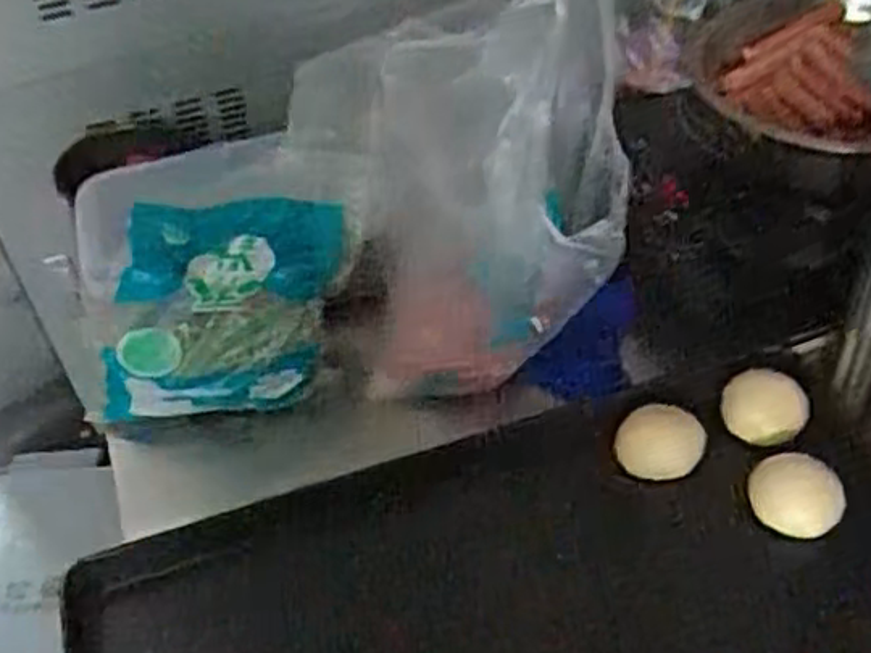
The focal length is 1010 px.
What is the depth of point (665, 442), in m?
0.76
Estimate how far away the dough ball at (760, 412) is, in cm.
79.5
